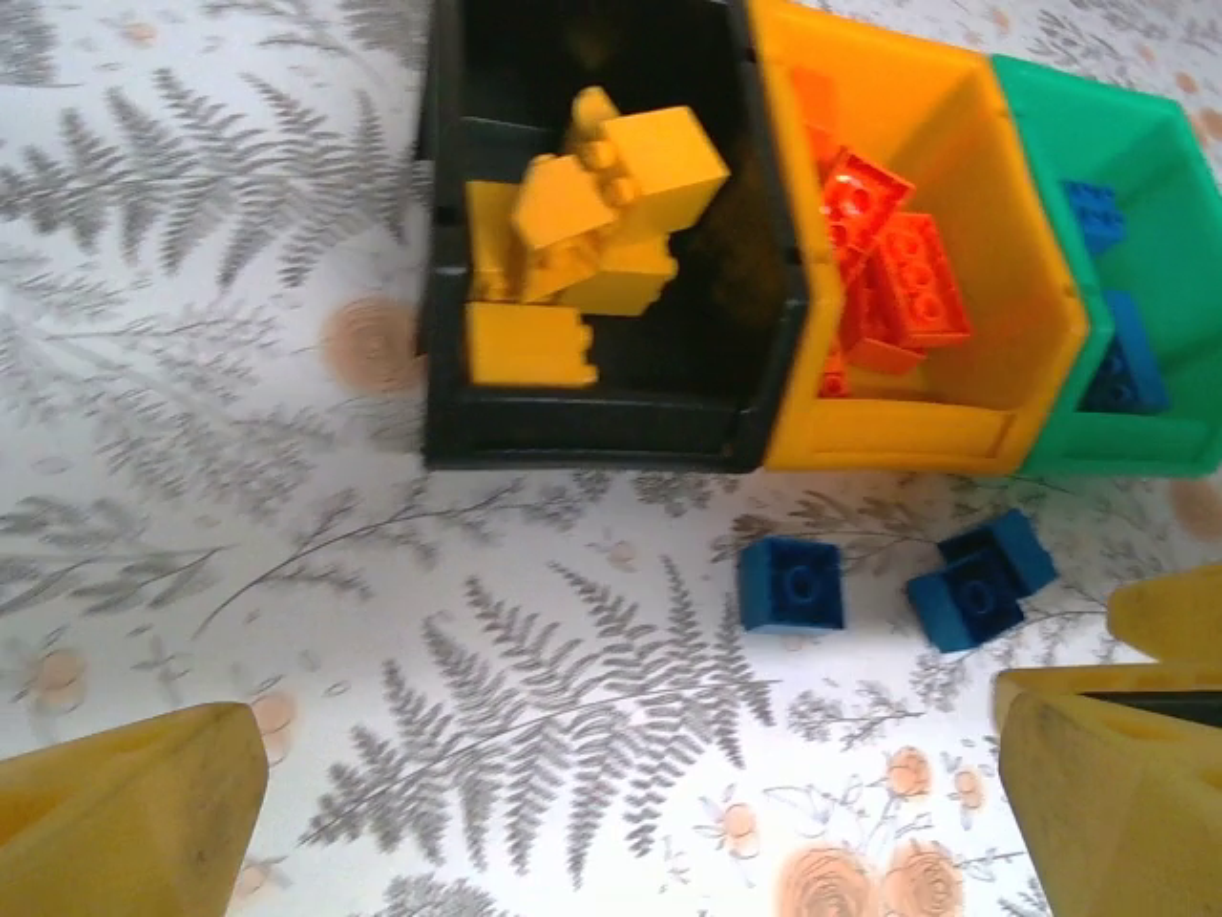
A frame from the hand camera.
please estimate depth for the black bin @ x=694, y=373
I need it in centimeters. 30.0 cm
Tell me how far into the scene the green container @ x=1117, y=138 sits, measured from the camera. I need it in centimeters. 36.9 cm
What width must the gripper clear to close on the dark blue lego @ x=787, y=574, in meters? 0.037 m
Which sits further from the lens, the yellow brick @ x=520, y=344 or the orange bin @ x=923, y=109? the orange bin
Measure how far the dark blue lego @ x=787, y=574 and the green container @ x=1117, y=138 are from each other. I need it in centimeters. 29.5 cm
